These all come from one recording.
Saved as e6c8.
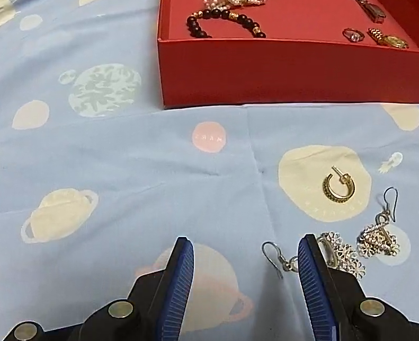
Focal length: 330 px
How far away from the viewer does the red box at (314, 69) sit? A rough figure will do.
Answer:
The red box at (314, 69) sits about 179 mm away.
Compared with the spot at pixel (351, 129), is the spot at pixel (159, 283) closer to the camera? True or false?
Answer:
true
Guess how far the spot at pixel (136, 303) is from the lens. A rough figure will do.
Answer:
Estimated at 86 mm.
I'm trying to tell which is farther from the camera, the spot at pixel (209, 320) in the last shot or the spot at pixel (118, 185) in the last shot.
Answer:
It's the spot at pixel (118, 185) in the last shot.
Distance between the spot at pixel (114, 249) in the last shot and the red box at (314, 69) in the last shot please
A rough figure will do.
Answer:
They're about 146 mm apart.
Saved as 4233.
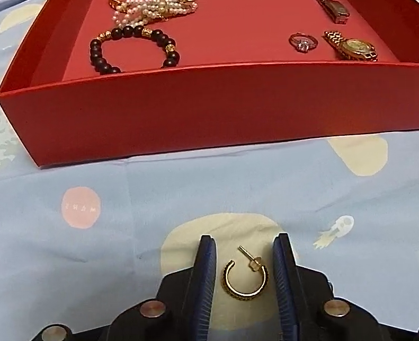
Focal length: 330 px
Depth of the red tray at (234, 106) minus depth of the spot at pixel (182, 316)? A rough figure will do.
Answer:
53 mm behind.
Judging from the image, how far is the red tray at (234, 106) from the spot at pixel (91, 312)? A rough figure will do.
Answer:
My estimate is 101 mm.
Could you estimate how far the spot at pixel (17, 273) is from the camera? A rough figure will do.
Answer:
Around 121 mm.
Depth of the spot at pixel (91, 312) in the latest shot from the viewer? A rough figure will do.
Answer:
The camera is 113 mm from the spot at pixel (91, 312) in the latest shot.
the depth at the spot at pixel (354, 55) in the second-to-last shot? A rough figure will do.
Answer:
169 mm or so.
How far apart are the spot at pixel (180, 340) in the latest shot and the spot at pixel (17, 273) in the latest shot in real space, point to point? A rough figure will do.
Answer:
About 90 mm.
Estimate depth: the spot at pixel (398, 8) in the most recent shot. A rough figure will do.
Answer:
Roughly 190 mm from the viewpoint.
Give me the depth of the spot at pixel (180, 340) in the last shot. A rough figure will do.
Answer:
The depth is 73 mm.
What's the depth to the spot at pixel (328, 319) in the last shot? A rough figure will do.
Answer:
Estimated at 72 mm.
